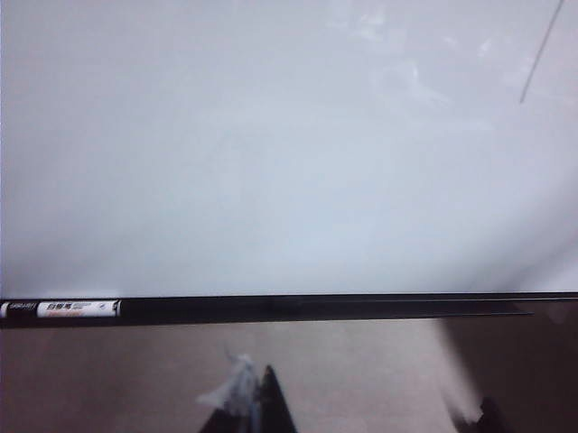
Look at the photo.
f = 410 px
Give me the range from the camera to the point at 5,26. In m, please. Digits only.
0.291

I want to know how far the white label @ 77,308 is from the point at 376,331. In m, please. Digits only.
1.231

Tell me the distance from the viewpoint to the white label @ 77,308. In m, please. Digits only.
0.407

